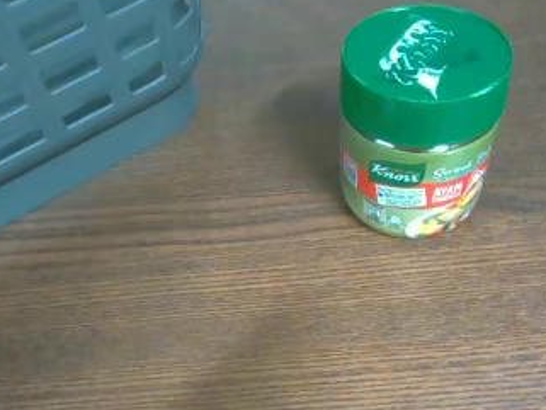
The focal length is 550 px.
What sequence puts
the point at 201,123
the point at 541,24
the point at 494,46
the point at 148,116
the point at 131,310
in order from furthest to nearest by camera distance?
the point at 541,24 > the point at 201,123 > the point at 148,116 > the point at 131,310 > the point at 494,46

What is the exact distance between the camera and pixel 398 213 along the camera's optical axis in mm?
247

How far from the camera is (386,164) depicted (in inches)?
8.94

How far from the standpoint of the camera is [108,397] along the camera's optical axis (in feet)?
0.75

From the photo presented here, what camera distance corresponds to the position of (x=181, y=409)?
0.726 feet

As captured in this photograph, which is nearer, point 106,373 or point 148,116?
point 106,373

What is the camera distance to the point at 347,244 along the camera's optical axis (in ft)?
0.87

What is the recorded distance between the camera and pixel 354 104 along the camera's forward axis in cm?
21.9

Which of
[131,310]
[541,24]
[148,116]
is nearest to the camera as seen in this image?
[131,310]

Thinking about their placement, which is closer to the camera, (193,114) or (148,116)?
(148,116)

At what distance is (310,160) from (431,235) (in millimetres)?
78

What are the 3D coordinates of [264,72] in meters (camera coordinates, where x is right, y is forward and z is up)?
(-0.006, 0.359, 0.086)

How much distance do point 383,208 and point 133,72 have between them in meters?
0.14

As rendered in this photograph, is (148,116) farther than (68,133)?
Yes

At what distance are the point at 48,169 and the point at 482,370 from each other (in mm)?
228

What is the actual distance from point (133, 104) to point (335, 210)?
120 millimetres

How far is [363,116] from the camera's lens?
0.716ft

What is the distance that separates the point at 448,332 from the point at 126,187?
0.18 metres

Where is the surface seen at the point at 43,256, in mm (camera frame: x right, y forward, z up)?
(-116, 280, -26)

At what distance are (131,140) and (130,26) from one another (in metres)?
0.07

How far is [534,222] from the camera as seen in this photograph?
0.26m

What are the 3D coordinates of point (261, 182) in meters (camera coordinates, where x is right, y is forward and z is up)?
(-0.006, 0.296, 0.012)

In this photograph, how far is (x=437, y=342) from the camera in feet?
0.75
